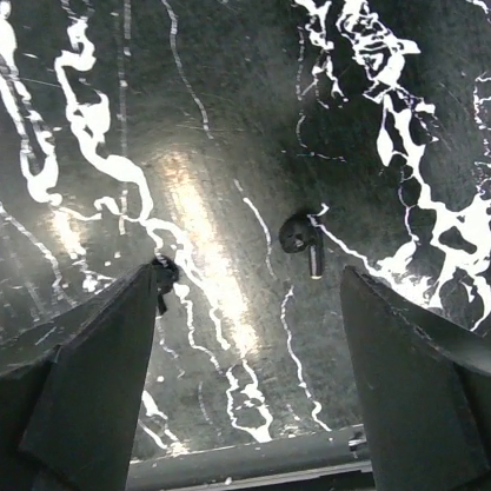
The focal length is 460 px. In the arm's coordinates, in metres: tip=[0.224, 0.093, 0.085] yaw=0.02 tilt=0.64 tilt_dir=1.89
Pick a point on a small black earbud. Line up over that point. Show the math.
Small black earbud: pixel (300, 240)
Where the gripper would land: (282, 215)
Offset right in the image ≈ 0.010 m
Offset up in the image ≈ -0.011 m
Image right, in the arm's axes = (cos(yaw), sin(yaw)) = (cos(0.02), sin(0.02)) = (1.000, 0.020)
Image up, in the arm's axes = (-sin(yaw), cos(yaw)) = (-0.020, 1.000)
Move = offset right × image right + offset up × image up = 0.010 × (1.000, 0.020) + (-0.011) × (-0.020, 1.000) = (0.010, -0.011) m
New position = tip + move = (0.224, 0.093) + (0.010, -0.011) = (0.234, 0.082) m
Length of the move = √(0.010² + (-0.011)²) = 0.015 m
Lined up before the move (within 0.02 m)? 0.015 < 0.02, so yes
